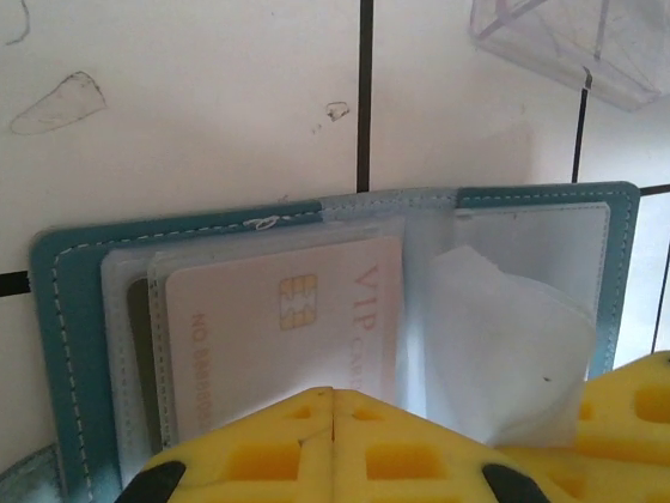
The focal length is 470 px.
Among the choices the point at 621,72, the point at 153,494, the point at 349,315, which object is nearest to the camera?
the point at 153,494

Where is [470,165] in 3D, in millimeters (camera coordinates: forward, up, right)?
(141, 25, 40)

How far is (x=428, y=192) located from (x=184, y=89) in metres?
0.066

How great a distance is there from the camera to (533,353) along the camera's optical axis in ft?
0.324

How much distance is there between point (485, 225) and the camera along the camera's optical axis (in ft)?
0.439

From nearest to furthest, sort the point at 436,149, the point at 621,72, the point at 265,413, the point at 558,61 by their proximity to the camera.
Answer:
the point at 265,413 → the point at 436,149 → the point at 558,61 → the point at 621,72

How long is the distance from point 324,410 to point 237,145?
0.055m

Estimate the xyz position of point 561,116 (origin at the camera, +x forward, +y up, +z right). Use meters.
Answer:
(0.163, 0.047, 0.078)

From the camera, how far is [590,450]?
3.14 inches

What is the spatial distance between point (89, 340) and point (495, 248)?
10.7cm

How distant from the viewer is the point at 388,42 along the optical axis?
114 mm

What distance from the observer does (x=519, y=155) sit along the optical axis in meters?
0.153

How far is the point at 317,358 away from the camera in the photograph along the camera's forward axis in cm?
10.7

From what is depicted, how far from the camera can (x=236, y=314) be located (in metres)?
0.093

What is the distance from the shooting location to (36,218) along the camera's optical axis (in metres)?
0.079

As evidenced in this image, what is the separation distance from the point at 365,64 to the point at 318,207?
0.119 feet

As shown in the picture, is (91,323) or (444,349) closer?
(91,323)

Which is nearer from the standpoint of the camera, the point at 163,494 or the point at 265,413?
the point at 163,494

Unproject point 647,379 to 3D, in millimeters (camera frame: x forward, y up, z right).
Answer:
(88, -23, 57)

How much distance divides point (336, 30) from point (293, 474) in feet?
0.296

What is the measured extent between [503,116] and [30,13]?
12.3 centimetres

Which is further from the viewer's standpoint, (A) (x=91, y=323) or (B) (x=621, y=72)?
(B) (x=621, y=72)

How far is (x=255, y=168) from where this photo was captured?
0.331 ft
